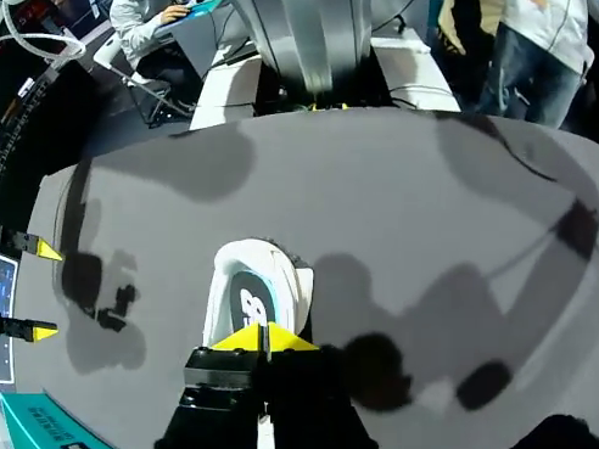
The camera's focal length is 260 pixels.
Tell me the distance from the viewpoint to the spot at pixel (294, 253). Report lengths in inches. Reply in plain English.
The range from the camera to the spot at pixel (294, 253) is 12.2in.
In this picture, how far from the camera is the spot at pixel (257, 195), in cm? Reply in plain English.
The z-distance from the camera to the spot at pixel (257, 195) is 34.6cm.
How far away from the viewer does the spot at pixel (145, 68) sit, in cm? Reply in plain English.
The camera is separated from the spot at pixel (145, 68) by 103.1cm.
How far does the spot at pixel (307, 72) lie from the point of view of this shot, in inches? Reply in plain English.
The depth of the spot at pixel (307, 72) is 23.7in.
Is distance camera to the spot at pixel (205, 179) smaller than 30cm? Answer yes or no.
No
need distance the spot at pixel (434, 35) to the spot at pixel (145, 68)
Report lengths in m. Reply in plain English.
A string stretched from the spot at pixel (434, 35) to the spot at pixel (145, 68) would measure 1.617m.
